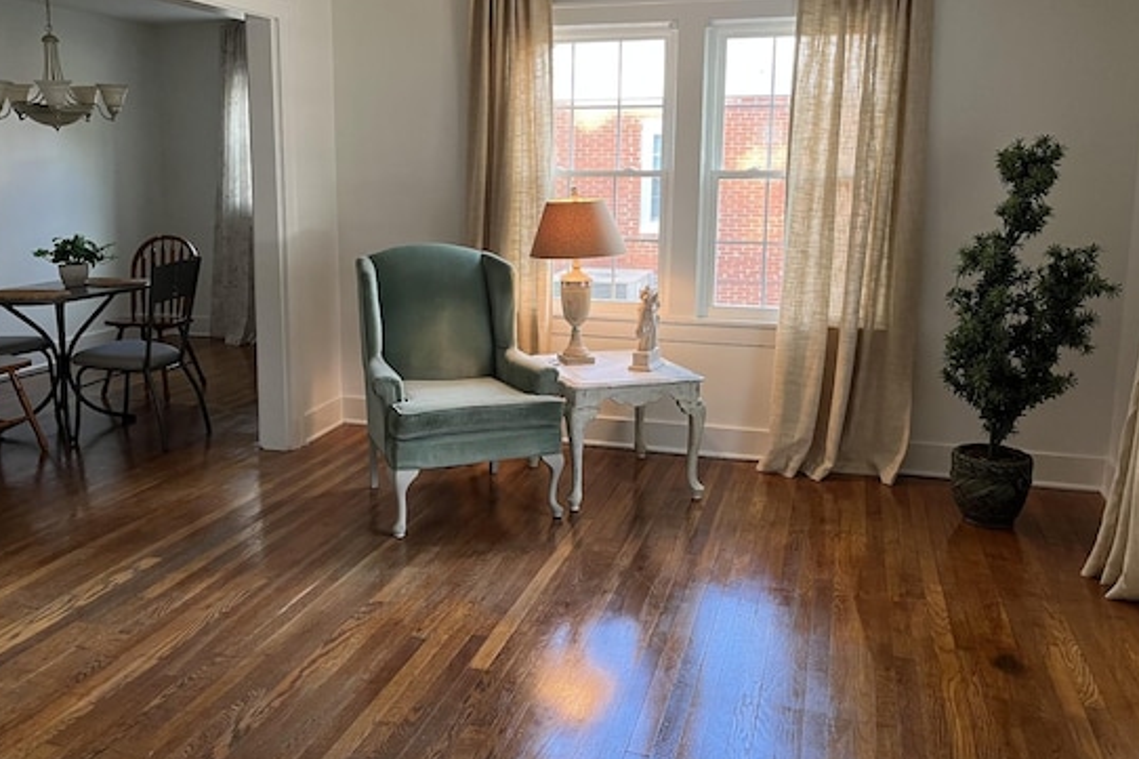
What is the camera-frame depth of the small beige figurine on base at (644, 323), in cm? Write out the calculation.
Edge pixels: (655, 287), (644, 371)
Real span across the view ≈ 38.3 cm
Apparent span = √((655 - 644)² + (371 - 287)²) = 85 px
Focal length ≈ 970 px
Distance from the camera = focal length · real span / apparent span = 970 · 38.3 / 85 = 437.1 cm
